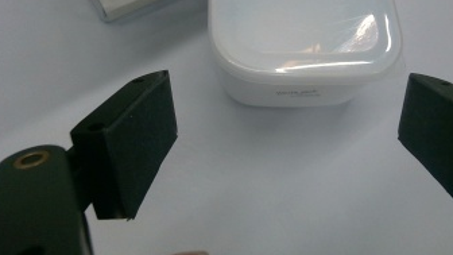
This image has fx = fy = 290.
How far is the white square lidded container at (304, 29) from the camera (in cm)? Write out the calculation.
Physical span ≈ 11.2 cm
Opposite edges: (208, 20), (398, 20)
Span in the image = 398 − 208 = 190 px
Distance = focal length × physical span / span in the image = 290 × 11.2 / 190 = 17.1 cm
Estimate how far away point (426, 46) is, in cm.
25.0
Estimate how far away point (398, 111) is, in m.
0.225
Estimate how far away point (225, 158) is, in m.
0.197
